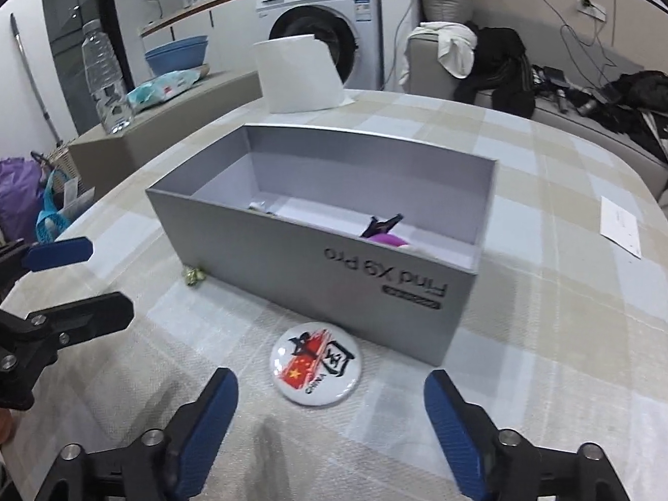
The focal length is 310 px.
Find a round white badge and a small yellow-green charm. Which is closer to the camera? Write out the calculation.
Round white badge: at (316, 363), depth ≈ 14.1 cm
Small yellow-green charm: at (194, 274), depth ≈ 18.7 cm
Comparison: 14.1 < 18.7
Closer: round white badge
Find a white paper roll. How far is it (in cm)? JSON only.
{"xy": [300, 75], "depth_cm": 37.0}
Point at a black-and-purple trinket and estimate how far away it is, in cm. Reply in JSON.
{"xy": [382, 230], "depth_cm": 15.8}
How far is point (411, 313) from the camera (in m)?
0.121
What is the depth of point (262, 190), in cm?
25.0
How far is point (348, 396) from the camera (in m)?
0.135
